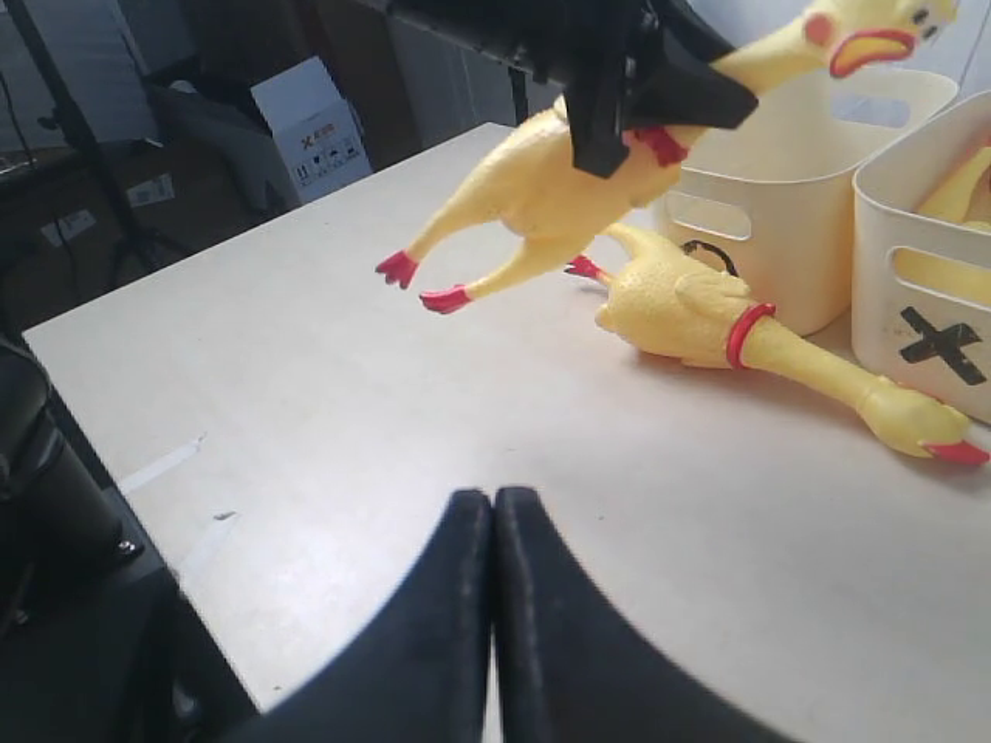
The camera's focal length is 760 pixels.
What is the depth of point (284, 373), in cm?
71.3
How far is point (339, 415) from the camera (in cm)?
64.4
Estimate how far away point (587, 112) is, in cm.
36.4
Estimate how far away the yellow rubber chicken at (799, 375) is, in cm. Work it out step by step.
True size ≈ 26.1 cm
Opposite edges: (617, 274), (954, 462)
Size in pixels = √((954 - 617)² + (462 - 274)²) = 386 px
Distance = focal length × true size / size in pixels = 760 × 26.1 / 386 = 51.4 cm
